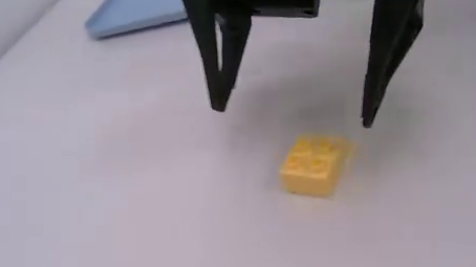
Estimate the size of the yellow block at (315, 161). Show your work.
Real span ≈ 3.9 cm
Endpoints: (301, 193), (326, 137)
Apparent span = sqrt((326 - 301)^2 + (193 - 137)^2) = 61 px
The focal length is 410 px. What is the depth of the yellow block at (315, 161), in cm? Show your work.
Depth = focal length * real span / apparent span = 410 * 3.9 / 61 = 26.2 cm
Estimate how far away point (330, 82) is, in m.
0.342
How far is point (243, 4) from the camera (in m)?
0.274
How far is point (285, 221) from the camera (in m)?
0.253
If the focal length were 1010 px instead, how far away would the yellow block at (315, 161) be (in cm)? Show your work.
Depth = focal length * real span / apparent span = 1010 * 3.9 / 61 = 64.6 cm
